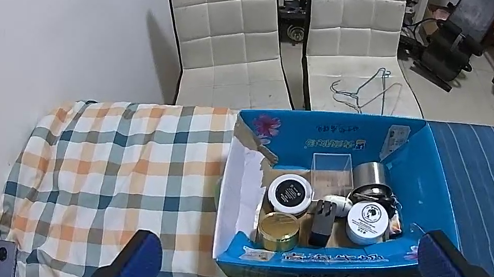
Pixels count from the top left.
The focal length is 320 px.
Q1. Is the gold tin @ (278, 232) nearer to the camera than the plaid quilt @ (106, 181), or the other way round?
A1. The closer one is the gold tin.

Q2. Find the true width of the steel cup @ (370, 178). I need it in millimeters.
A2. 56 millimeters, roughly.

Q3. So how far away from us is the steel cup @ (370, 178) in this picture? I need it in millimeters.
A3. The camera is 495 millimeters from the steel cup @ (370, 178).

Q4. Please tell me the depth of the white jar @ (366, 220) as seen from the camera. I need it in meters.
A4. Around 0.477 meters.

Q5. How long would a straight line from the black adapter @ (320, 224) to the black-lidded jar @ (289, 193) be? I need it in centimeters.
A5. They're about 7.9 centimeters apart.

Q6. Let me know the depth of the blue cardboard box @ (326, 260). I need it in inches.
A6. It's roughly 15.7 inches from the lens.

